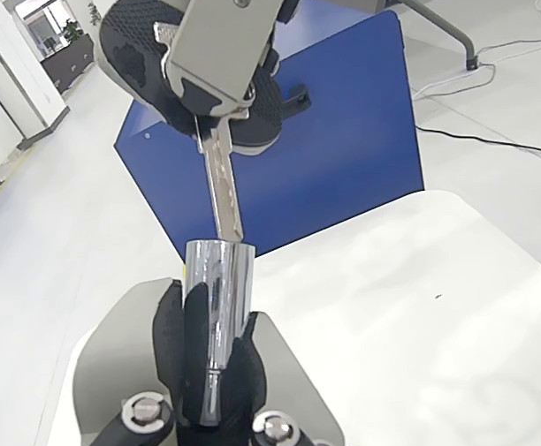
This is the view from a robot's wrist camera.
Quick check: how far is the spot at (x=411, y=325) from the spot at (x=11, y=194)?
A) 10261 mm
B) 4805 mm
B
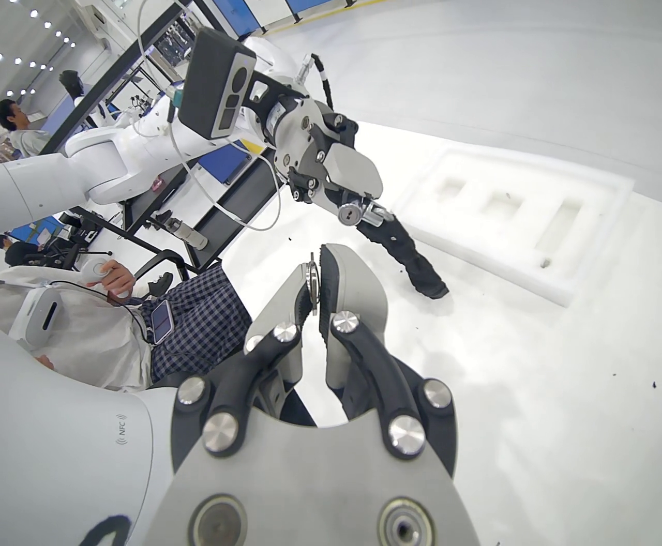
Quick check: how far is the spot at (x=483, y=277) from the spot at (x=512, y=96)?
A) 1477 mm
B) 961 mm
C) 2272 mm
A
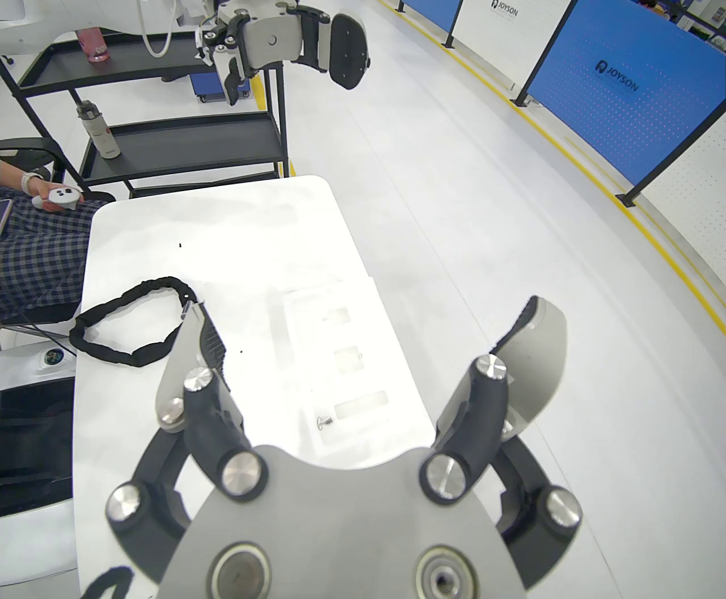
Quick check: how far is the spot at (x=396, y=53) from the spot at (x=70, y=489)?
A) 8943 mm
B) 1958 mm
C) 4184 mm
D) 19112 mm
C
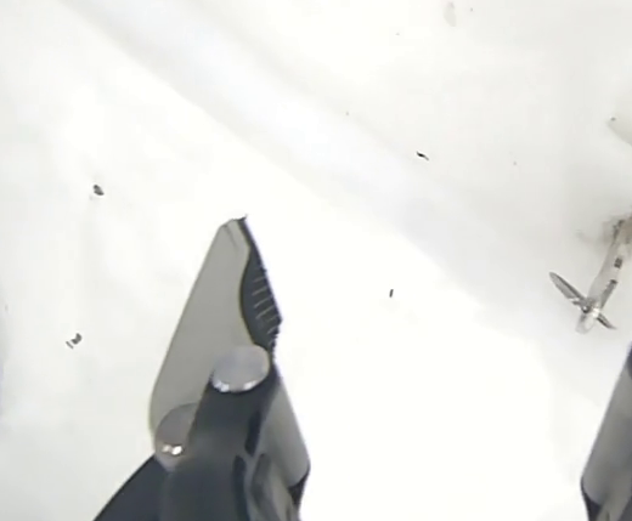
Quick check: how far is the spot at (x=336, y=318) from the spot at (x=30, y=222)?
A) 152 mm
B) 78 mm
A
